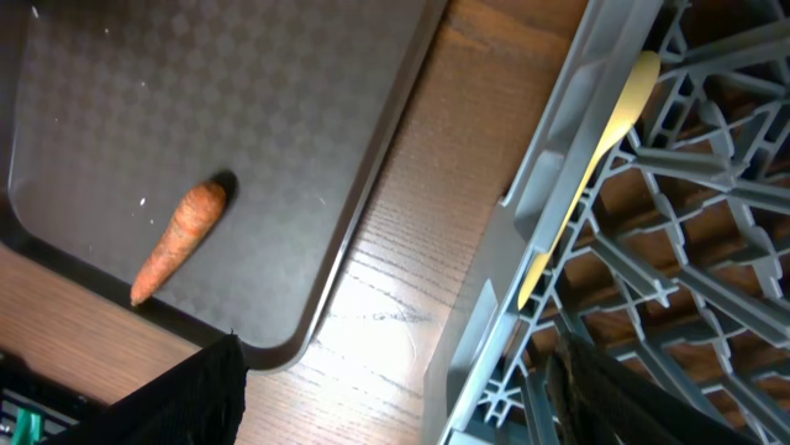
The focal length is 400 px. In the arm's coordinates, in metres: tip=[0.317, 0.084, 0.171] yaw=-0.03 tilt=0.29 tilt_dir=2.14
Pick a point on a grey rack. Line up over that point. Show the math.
Grey rack: at (484, 385)
Going straight down, the gripper lands at: (437, 223)
Offset right in the image: about 0.029 m
Offset up in the image: about -0.055 m
Image right, in the arm's axes = (cos(yaw), sin(yaw)) = (cos(-0.03), sin(-0.03)) = (1.000, -0.030)
Image up, in the arm's axes = (-sin(yaw), cos(yaw)) = (0.030, 1.000)
Move = offset right * image right + offset up * image up = 0.029 * (1.000, -0.030) + (-0.055) * (0.030, 1.000) = (0.027, -0.056) m
Goal = tip + move = (0.317, 0.084) + (0.027, -0.056) = (0.344, 0.028) m
Length of the move = sqrt(0.027^2 + (-0.056)^2) = 0.062 m
Lined up before moving (within 0.02 m)? 0.062 >= 0.02, so no
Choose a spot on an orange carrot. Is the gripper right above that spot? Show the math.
Orange carrot: at (199, 210)
Going straight down, the gripper lands at: (437, 223)
Offset right in the image: about -0.160 m
Offset up in the image: about 0.007 m
Image right, in the arm's axes = (cos(yaw), sin(yaw)) = (cos(-0.03), sin(-0.03)) = (1.000, -0.030)
Image up, in the arm's axes = (-sin(yaw), cos(yaw)) = (0.030, 1.000)
Move = offset right * image right + offset up * image up = -0.160 * (1.000, -0.030) + 0.007 * (0.030, 1.000) = (-0.160, 0.012) m
Goal = tip + move = (0.317, 0.084) + (-0.160, 0.012) = (0.157, 0.096) m
Length of the move = sqrt((-0.160)^2 + 0.012^2) = 0.160 m
Lined up (within 0.02 m)? 0.160 >= 0.02, so no
